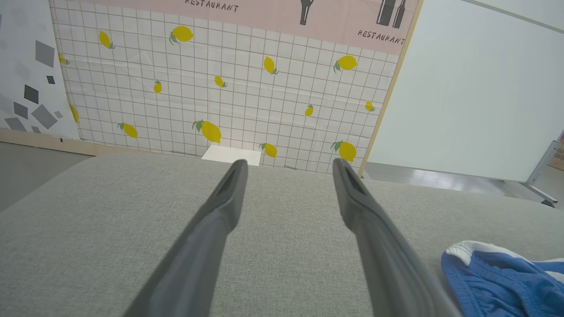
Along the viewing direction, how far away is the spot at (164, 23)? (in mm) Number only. 713
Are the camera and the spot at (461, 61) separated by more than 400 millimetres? Yes.
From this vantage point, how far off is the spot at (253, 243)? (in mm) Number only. 247
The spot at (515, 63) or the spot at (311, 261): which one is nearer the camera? spot at (311, 261)
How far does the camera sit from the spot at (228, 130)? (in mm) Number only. 888
